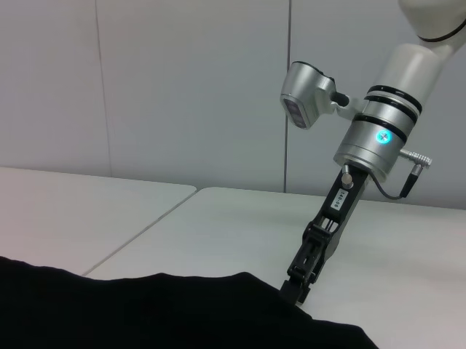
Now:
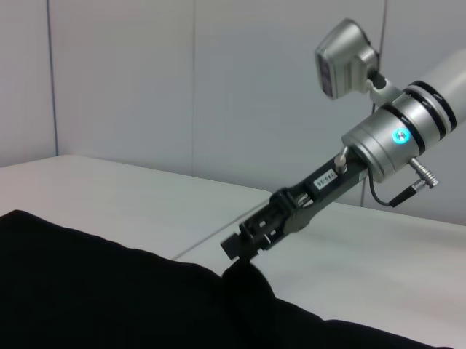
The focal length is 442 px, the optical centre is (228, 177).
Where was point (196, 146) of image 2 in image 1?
[113, 145]
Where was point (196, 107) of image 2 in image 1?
[107, 104]
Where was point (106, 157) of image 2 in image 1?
[14, 165]
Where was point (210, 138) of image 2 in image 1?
[126, 136]
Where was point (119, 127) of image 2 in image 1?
[24, 131]
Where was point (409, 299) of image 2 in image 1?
[331, 284]
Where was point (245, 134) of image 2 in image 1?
[163, 128]
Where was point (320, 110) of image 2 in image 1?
[235, 99]
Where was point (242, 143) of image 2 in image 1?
[161, 138]
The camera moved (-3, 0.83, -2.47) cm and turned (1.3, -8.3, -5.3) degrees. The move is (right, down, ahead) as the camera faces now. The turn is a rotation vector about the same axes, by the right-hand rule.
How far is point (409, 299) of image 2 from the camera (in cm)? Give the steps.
Match in image 1: (331, 284)
Lens distortion: small
Corrected for the turn = (331, 284) rotated by (-1.3, 8.3, 5.3) degrees = (391, 312)
Shift in x = 391 - 409 = -18 px
Pixels from centre = 391 - 228 = 163 px
Depth = (focal length * move right - pixels from centre * move ahead) / shift = (442 * (-3) - 163 * (-2.47)) / (-18) = (-1326 - (-402.61)) / (-18) = -923.39 / (-18) = 51.3 cm
